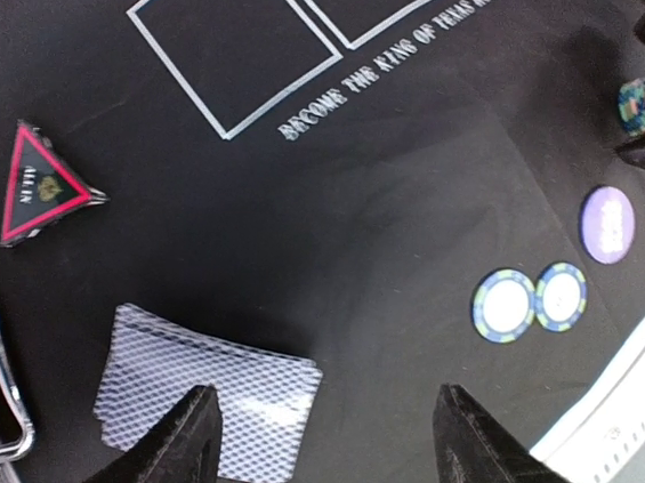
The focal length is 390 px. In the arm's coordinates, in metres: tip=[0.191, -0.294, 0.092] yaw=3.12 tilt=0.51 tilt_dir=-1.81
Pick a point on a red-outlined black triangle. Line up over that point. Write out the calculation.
Red-outlined black triangle: at (26, 134)
Where the gripper would land: (306, 328)
Error right in the image ≈ -0.146 m
Error up in the image ≈ 0.093 m
Image right, in the arm's axes = (cos(yaw), sin(yaw)) = (cos(3.12), sin(3.12)) = (-1.000, 0.022)
Image up, in the arm's axes = (-sin(yaw), cos(yaw)) = (-0.022, -1.000)
Move = error right * image right + error up * image up = -0.146 * (-1.000, 0.022) + 0.093 * (-0.022, -1.000) = (0.144, -0.096) m
Goal = tip + move = (0.191, -0.294) + (0.144, -0.096) = (0.335, -0.390) m
Length of the move = sqrt(0.144^2 + (-0.096)^2) = 0.173 m
Lined up before moving (within 0.02 m)? 0.173 >= 0.02, so no
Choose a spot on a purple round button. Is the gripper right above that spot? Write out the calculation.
Purple round button: at (607, 214)
Where the gripper would land: (306, 328)
Error right in the image ≈ 0.183 m
Error up in the image ≈ 0.054 m
Image right, in the arm's axes = (cos(yaw), sin(yaw)) = (cos(3.12), sin(3.12)) = (-1.000, 0.022)
Image up, in the arm's axes = (-sin(yaw), cos(yaw)) = (-0.022, -1.000)
Move = error right * image right + error up * image up = 0.183 * (-1.000, 0.022) + 0.054 * (-0.022, -1.000) = (-0.184, -0.050) m
Goal = tip + move = (0.191, -0.294) + (-0.184, -0.050) = (0.007, -0.344) m
Length of the move = sqrt((-0.184)^2 + (-0.050)^2) = 0.191 m
Lined up (within 0.02 m)? 0.191 >= 0.02, so no
